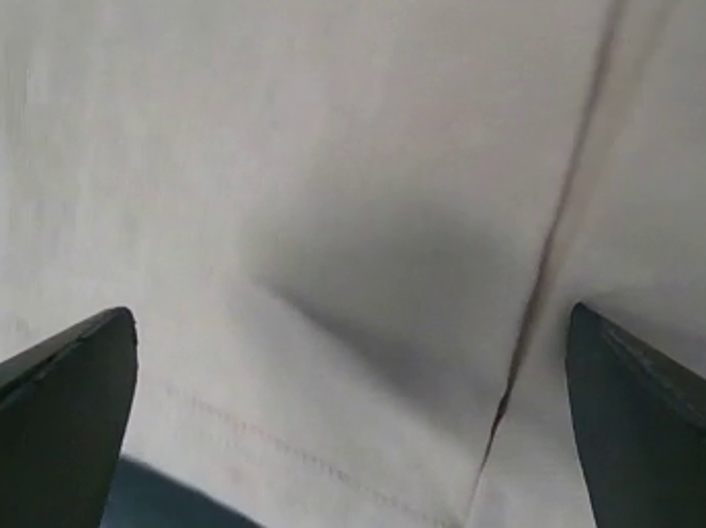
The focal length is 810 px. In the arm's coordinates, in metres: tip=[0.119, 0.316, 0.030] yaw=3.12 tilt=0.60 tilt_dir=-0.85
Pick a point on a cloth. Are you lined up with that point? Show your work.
Cloth: at (404, 50)
Spot straight below the gripper: (388, 284)
Error right in the image ≈ 0.003 m
Error up in the image ≈ 0.048 m
Image right, in the arm's axes = (cos(yaw), sin(yaw)) = (cos(3.12), sin(3.12)) = (-1.000, 0.022)
Image up, in the arm's axes = (-sin(yaw), cos(yaw)) = (-0.022, -1.000)
Move = error right × image right + error up × image up = 0.003 × (-1.000, 0.022) + 0.048 × (-0.022, -1.000) = (-0.004, -0.048) m
Goal = tip + move = (0.119, 0.316) + (-0.004, -0.048) = (0.115, 0.268) m
Distance to move = √((-0.004)² + (-0.048)²) = 0.048 m
Lined up (within 0.02 m)? 0.048 ≥ 0.02, so no
